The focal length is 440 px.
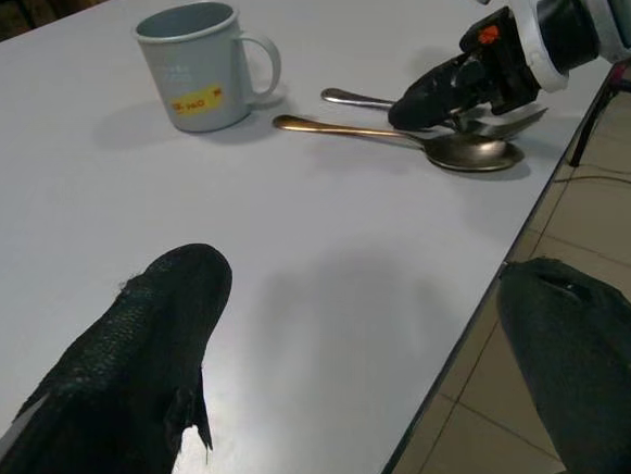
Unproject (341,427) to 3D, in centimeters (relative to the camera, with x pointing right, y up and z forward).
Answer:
(1.1, -8.1, 18.5)

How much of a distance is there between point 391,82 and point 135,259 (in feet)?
0.875

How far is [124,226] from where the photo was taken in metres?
0.288

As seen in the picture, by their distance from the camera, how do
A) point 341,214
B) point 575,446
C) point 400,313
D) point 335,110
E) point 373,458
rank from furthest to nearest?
point 335,110 → point 341,214 → point 400,313 → point 373,458 → point 575,446

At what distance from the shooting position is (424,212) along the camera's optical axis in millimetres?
275

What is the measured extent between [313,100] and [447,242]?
0.638ft

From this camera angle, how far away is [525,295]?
8.7 cm

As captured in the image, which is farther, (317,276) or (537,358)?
(317,276)

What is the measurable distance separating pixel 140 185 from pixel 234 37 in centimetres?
12.8

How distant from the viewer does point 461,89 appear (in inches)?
11.27

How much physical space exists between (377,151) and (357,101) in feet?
0.242

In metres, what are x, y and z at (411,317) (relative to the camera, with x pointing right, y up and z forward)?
(0.048, -0.041, 0.222)

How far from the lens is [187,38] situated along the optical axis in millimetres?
302

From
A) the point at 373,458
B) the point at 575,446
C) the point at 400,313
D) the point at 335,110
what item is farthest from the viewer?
the point at 335,110

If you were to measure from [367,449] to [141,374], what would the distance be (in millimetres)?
140

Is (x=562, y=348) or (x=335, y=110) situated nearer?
(x=562, y=348)

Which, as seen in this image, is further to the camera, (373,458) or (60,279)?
(60,279)

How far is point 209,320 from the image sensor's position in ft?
0.297

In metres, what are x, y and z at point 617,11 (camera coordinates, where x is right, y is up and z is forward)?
(0.161, 0.120, 0.229)

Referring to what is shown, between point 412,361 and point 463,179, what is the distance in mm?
141

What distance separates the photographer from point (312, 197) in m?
0.294

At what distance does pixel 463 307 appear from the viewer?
0.224 meters

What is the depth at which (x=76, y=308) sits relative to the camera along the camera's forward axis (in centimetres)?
24.1
